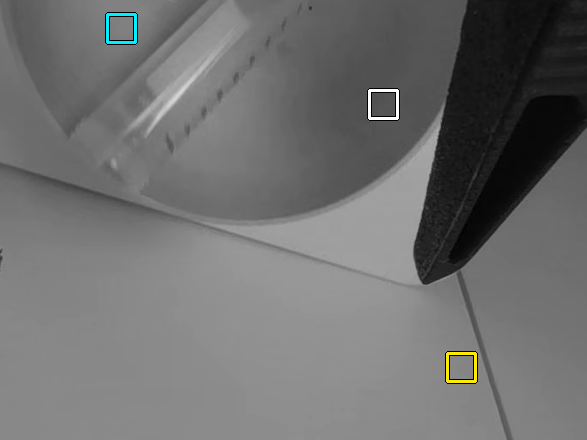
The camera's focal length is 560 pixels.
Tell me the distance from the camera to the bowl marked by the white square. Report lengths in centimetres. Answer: 22.4 centimeters
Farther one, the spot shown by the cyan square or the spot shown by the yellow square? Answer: the spot shown by the yellow square
